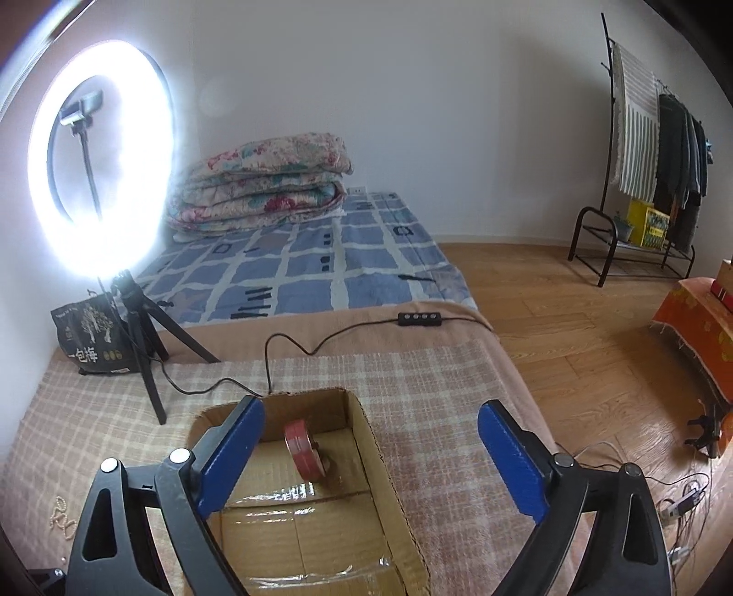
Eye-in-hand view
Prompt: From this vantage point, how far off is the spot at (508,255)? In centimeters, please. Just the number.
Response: 141.6

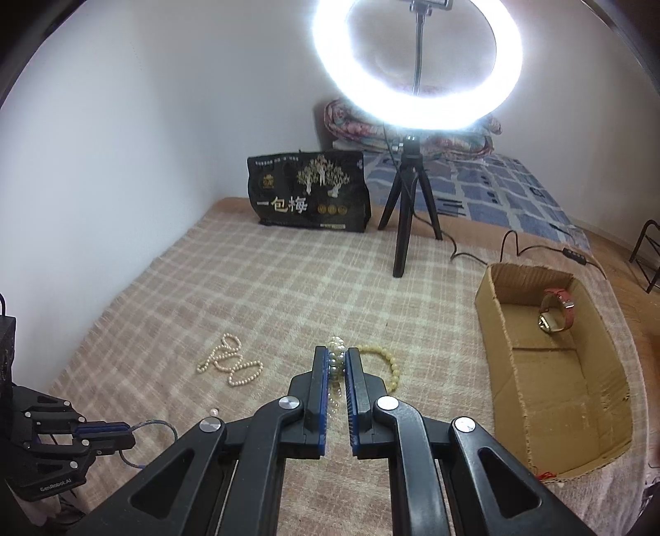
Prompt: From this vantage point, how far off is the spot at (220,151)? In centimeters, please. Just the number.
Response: 55.7

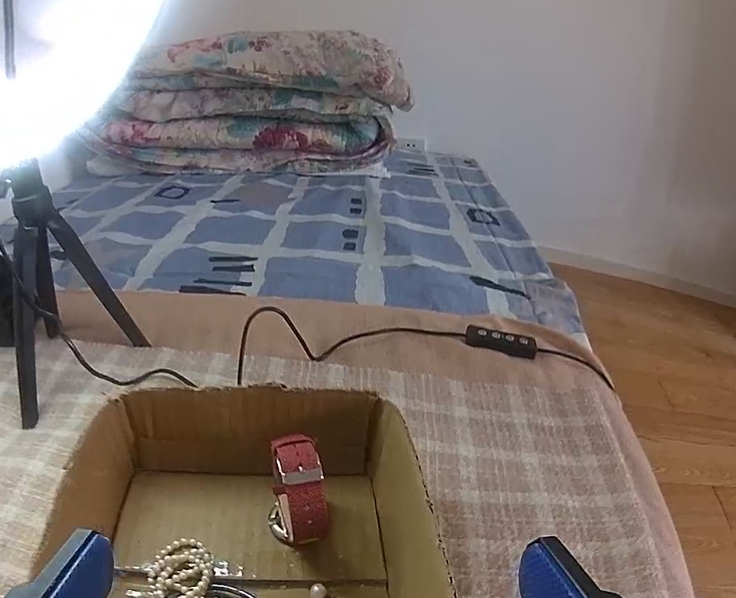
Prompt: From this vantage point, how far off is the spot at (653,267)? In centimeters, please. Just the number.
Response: 155.5

